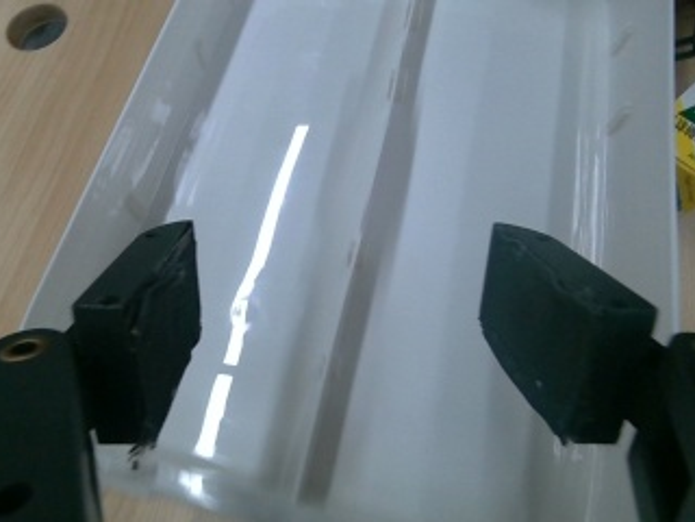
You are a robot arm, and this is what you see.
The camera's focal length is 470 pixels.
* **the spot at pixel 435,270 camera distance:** 251 mm
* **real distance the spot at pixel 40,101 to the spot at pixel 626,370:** 386 mm
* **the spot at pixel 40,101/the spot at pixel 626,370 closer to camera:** the spot at pixel 626,370
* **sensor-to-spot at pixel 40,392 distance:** 60 mm
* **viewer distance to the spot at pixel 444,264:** 252 mm
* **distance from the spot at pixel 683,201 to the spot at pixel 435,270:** 150 mm
